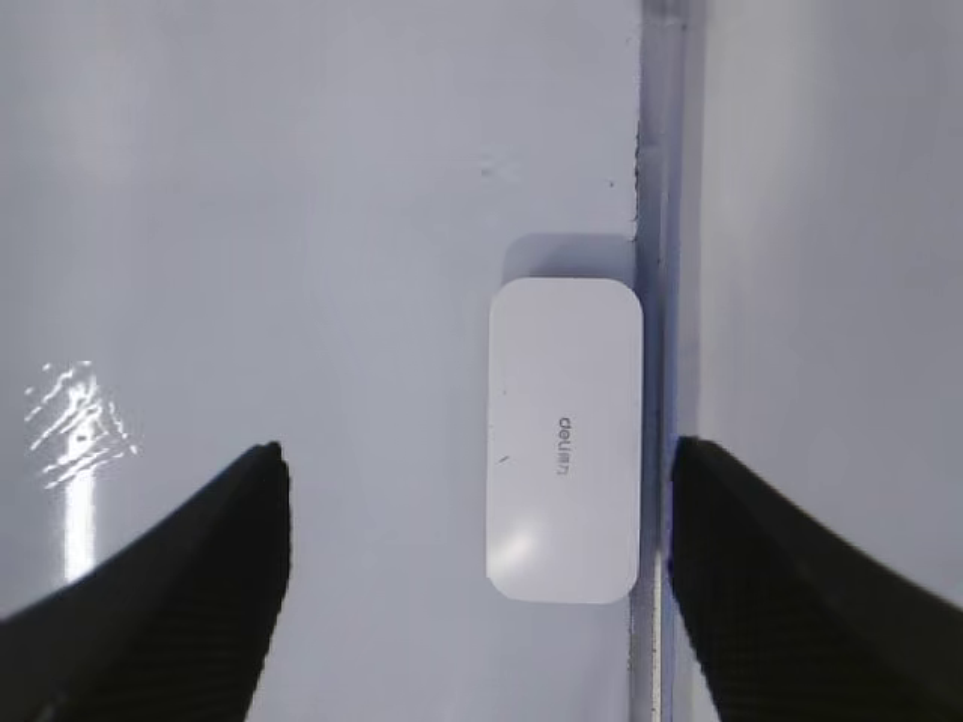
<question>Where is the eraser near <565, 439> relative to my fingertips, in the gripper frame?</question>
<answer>right by 0.039 m / down by 0.094 m / forward by 0.160 m</answer>
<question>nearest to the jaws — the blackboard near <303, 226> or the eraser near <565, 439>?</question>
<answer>the eraser</answer>
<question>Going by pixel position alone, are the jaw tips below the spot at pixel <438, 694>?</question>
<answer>no</answer>
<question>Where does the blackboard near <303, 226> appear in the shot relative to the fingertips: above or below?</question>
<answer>above</answer>
